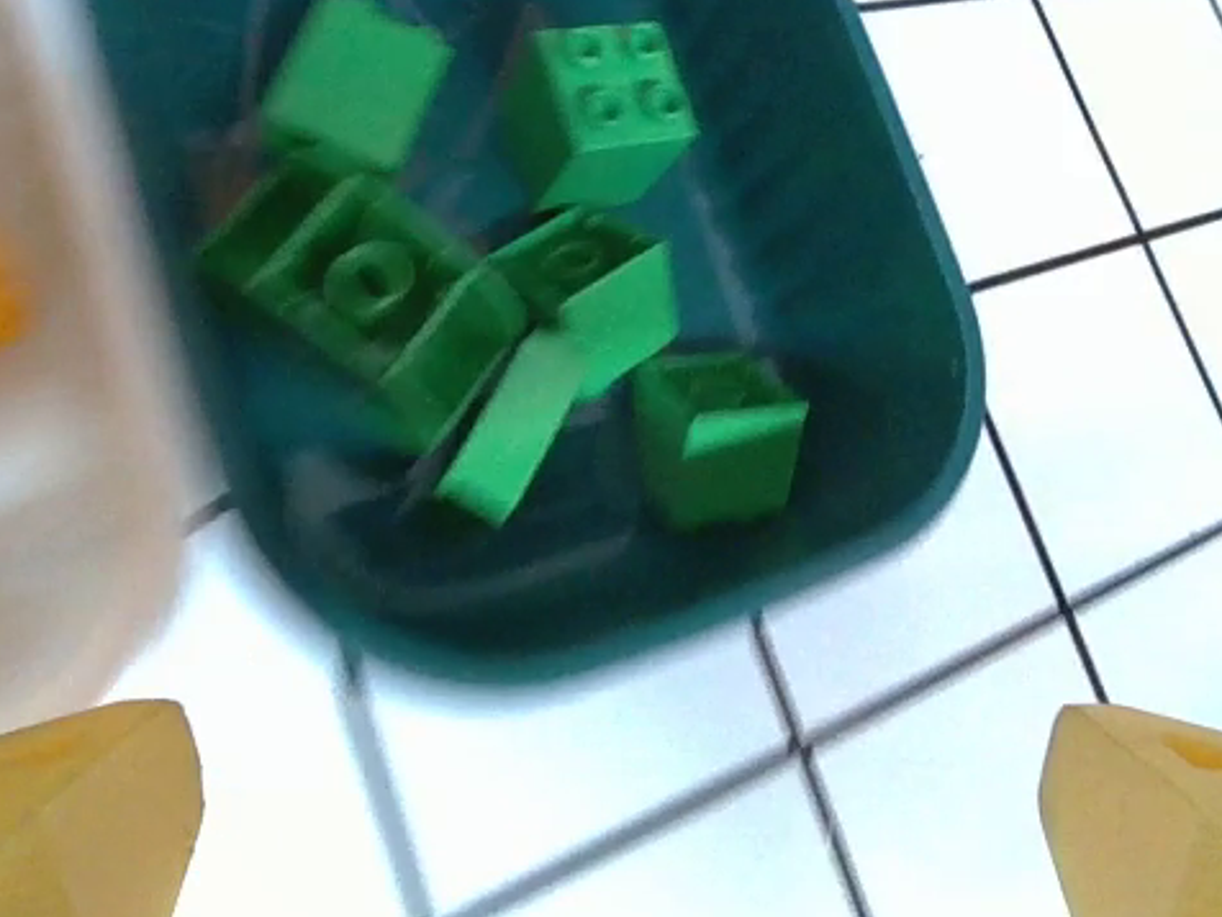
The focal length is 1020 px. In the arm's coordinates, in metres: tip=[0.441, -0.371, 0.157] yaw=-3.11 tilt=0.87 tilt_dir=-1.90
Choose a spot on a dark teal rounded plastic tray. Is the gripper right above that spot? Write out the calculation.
Dark teal rounded plastic tray: pixel (920, 430)
Going straight down, the gripper lands at: (358, 741)
Error right in the image ≈ 0.108 m
Error up in the image ≈ 0.067 m
Image right, in the arm's axes = (cos(yaw), sin(yaw)) = (cos(-3.11), sin(-3.11)) = (-1.000, -0.032)
Image up, in the arm's axes = (-sin(yaw), cos(yaw)) = (0.032, -1.000)
Move = error right × image right + error up × image up = 0.108 × (-1.000, -0.032) + 0.067 × (0.032, -1.000) = (-0.106, -0.070) m
Goal = tip + move = (0.441, -0.371) + (-0.106, -0.070) = (0.335, -0.441) m
Length of the move = √((-0.106)² + (-0.070)²) = 0.127 m
Lined up (within 0.02 m)? 0.127 ≥ 0.02, so no
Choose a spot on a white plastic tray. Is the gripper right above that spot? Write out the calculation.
White plastic tray: pixel (98, 430)
Going straight down, the gripper lands at: (358, 741)
Error right in the image ≈ -0.059 m
Error up in the image ≈ 0.061 m
Image right, in the arm's axes = (cos(yaw), sin(yaw)) = (cos(-3.11), sin(-3.11)) = (-1.000, -0.032)
Image up, in the arm's axes = (-sin(yaw), cos(yaw)) = (0.032, -1.000)
Move = error right × image right + error up × image up = -0.059 × (-1.000, -0.032) + 0.061 × (0.032, -1.000) = (0.061, -0.059) m
Goal = tip + move = (0.441, -0.371) + (0.061, -0.059) = (0.502, -0.430) m
Length of the move = √(0.061² + (-0.059)²) = 0.085 m
Lined up (within 0.02 m)? 0.085 ≥ 0.02, so no
